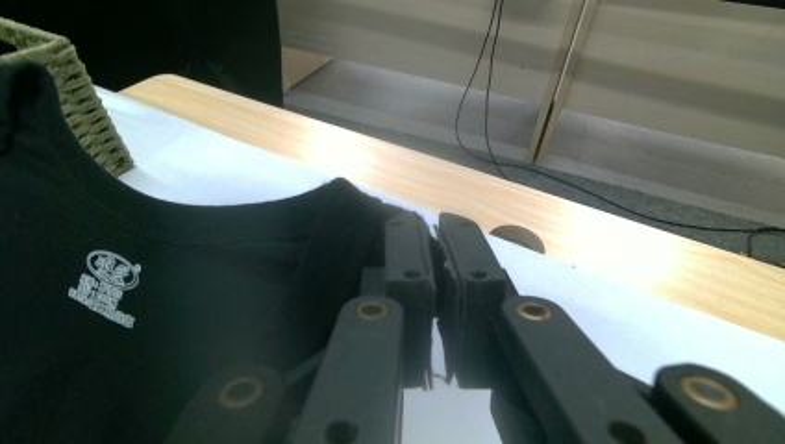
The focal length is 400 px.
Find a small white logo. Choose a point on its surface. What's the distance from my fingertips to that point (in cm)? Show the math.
Where the fingertips would meet: at (423, 244), depth ≈ 11.2 cm
Small white logo: at (102, 287), depth ≈ 16.2 cm
Ahead = object depth − fingertip depth = 16.2 − 11.2 = 5.0 cm
Right of the fingertips ≈ -12.6 cm
Down from the fingertips ≈ 2.0 cm
Distance = √(ahead² + right² + down²) = √(5.0² + (-12.6)² + 2.0²) = 13.7 cm
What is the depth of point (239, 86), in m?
1.40
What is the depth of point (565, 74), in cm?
124.6
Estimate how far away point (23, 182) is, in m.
0.17
